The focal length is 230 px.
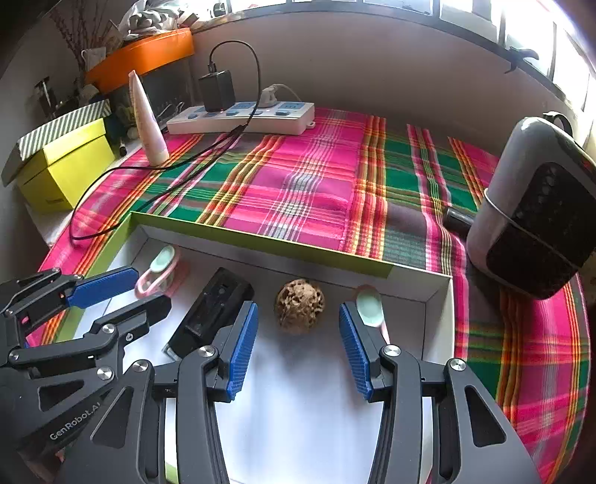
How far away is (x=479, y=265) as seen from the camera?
0.442ft

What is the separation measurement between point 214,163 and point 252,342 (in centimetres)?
22.1

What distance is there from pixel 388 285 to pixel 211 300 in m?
0.104

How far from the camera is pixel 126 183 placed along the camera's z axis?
250 millimetres

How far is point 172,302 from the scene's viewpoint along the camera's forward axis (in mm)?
144

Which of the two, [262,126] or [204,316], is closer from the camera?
[204,316]

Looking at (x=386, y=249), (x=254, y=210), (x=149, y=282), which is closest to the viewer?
(x=149, y=282)

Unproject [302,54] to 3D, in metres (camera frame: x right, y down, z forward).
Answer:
(0.011, -0.373, 0.320)

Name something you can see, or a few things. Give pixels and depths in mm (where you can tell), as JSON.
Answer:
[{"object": "yellow box", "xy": [63, 164]}, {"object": "mint cap", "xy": [164, 257], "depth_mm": 141}, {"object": "walnut", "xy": [299, 311], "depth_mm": 111}, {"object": "white power strip", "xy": [242, 119], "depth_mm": 281}]

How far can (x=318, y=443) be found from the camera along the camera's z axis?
0.299ft

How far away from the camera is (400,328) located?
0.126 m

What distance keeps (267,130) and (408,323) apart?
0.283 m

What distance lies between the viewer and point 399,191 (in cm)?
20.4

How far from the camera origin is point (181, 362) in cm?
6.8

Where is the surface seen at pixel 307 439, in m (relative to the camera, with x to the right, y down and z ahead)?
(0.006, 0.103, 0.093)

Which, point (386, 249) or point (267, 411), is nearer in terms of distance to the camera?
point (267, 411)

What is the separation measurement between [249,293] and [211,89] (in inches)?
12.72

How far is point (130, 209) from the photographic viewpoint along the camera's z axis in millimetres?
213
